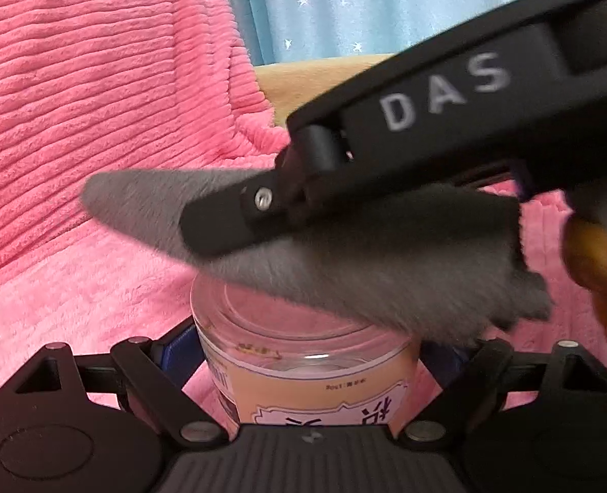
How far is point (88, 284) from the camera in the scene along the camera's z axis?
0.292m

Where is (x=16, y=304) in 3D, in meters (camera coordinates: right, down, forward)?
(-0.249, 0.051, 0.266)

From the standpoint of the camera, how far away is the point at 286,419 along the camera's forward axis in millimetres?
108

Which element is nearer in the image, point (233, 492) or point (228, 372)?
point (233, 492)

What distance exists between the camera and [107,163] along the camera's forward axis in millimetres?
390

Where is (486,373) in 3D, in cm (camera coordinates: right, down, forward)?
(4.2, 3.0, 8.0)

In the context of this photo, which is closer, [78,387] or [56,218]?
[78,387]

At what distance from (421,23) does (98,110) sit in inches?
20.88

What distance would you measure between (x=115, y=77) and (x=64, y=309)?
0.904ft

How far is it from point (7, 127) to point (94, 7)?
0.179m

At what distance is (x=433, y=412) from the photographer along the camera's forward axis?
69 millimetres

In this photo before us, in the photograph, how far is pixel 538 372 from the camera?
8.4cm

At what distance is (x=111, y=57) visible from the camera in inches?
14.67

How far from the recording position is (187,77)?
0.498m

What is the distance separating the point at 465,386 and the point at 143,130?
0.462m

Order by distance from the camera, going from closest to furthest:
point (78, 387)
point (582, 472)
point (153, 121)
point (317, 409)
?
point (582, 472) < point (78, 387) < point (317, 409) < point (153, 121)

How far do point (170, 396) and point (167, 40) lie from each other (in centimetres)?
51.3

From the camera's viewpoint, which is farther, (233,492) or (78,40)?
(78,40)

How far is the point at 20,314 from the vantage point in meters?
0.253

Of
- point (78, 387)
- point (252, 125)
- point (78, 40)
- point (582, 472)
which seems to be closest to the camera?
point (582, 472)

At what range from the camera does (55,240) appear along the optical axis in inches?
13.23

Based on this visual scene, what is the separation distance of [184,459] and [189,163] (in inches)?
19.81

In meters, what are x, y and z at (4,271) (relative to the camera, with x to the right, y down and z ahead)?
(-0.281, 0.025, 0.283)
